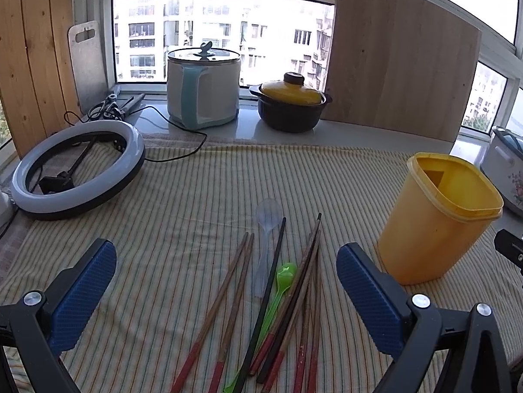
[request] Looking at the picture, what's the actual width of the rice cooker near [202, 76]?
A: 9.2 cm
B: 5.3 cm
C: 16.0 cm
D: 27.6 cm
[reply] C: 16.0 cm
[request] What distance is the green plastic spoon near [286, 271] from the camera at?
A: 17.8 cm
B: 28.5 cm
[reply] B: 28.5 cm
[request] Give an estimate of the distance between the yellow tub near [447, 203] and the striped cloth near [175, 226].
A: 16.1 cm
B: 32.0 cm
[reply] B: 32.0 cm
